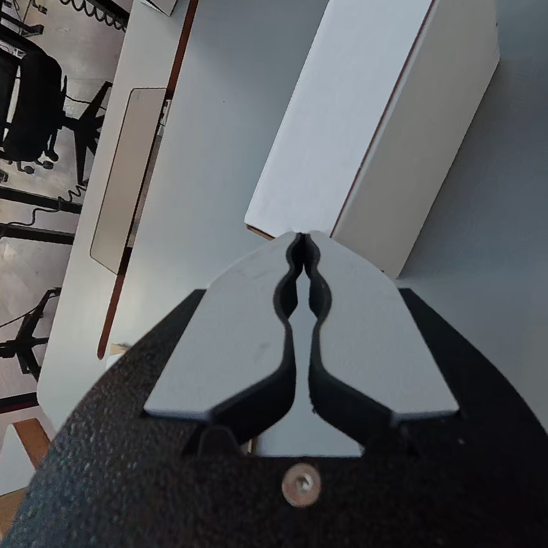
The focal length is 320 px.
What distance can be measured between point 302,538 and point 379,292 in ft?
0.200

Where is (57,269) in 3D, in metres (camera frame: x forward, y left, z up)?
(2.455, 1.506, 0.036)

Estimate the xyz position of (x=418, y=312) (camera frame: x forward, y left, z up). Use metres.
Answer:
(0.083, -0.039, -0.010)

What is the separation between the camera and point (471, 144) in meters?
0.194

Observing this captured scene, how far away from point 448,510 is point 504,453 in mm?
18

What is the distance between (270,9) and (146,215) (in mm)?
272

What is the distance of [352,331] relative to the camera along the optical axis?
79 millimetres

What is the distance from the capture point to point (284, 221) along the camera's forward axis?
15.2 cm

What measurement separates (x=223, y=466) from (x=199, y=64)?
44.0 cm

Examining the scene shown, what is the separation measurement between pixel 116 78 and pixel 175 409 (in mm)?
599

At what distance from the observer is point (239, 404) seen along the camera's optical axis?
6.6 centimetres

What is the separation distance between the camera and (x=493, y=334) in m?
0.180

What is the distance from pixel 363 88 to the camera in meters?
0.130

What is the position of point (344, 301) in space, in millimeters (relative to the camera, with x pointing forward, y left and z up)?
(88, -20, -7)

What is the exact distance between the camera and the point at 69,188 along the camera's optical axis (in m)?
2.454

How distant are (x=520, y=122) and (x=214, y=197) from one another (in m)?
0.272

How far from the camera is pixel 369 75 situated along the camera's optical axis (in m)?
0.129

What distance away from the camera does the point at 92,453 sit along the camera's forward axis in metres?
0.061
